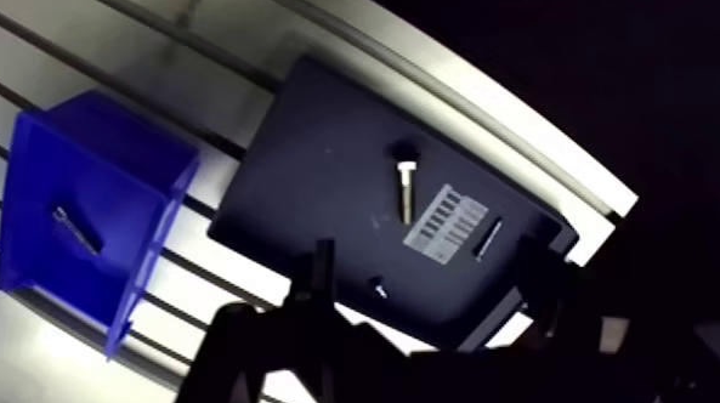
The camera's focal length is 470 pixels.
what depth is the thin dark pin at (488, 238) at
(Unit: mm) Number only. 307
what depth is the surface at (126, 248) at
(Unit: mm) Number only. 319
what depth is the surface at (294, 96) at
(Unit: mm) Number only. 266
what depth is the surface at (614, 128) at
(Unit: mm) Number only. 1247
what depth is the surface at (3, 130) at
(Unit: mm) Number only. 278
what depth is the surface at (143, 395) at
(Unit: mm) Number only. 379
